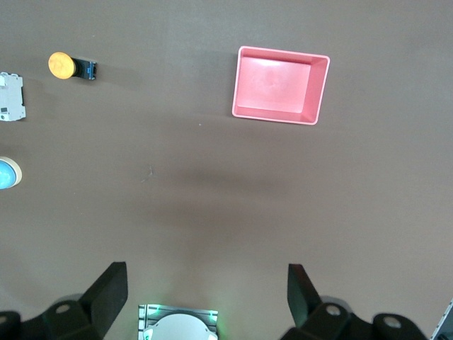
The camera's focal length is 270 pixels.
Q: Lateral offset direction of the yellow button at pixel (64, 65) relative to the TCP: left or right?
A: left
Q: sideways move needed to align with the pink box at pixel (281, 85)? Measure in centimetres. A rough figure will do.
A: right 11 cm
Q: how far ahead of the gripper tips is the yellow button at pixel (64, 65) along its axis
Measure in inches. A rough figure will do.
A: about 11 in
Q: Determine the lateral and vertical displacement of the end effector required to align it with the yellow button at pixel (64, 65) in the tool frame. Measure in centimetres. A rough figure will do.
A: left 24 cm, up 19 cm
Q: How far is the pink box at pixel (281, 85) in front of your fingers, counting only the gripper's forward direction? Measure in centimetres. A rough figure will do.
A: about 36 cm
